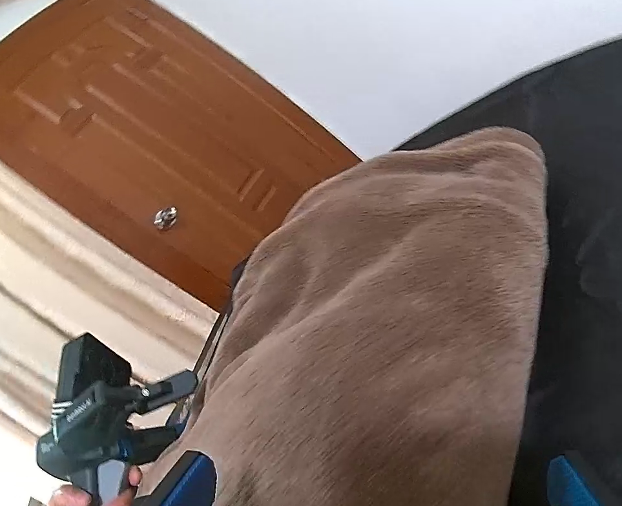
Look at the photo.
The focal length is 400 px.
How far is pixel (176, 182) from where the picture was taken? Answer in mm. ~1426 millimetres
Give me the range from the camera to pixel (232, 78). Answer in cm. ~176.5 centimetres
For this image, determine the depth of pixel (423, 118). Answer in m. ~1.581 metres
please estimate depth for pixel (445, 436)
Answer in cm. ~9.3 centimetres
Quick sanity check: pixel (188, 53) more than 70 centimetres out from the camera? Yes
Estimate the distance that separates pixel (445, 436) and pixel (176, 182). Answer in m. ~1.475 metres
